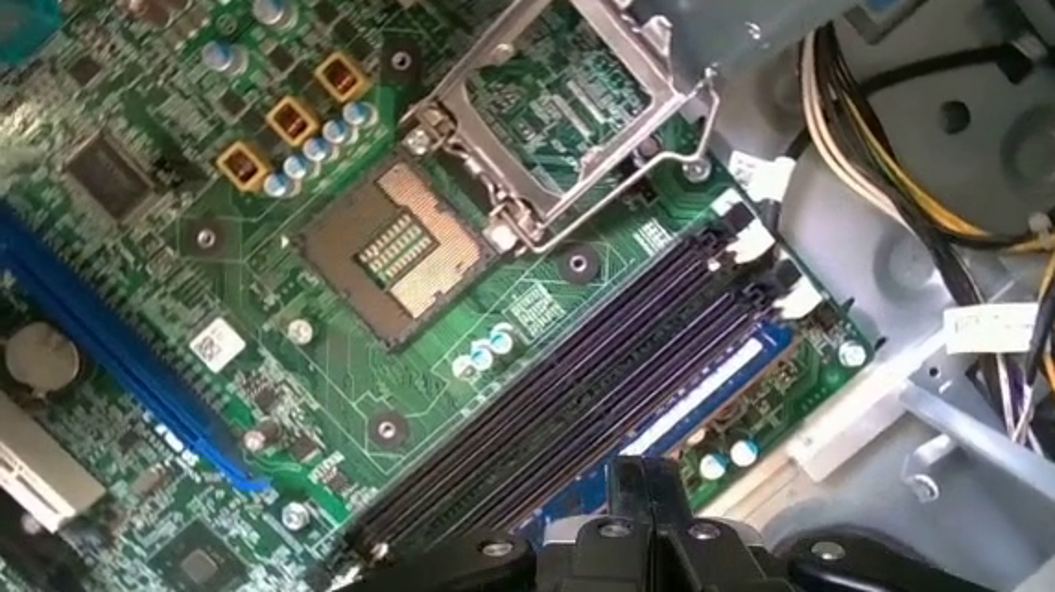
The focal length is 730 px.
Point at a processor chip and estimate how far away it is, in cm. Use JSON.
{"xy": [391, 246], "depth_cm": 20.9}
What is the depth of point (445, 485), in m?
0.212
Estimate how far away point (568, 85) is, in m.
0.205
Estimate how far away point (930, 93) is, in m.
0.218
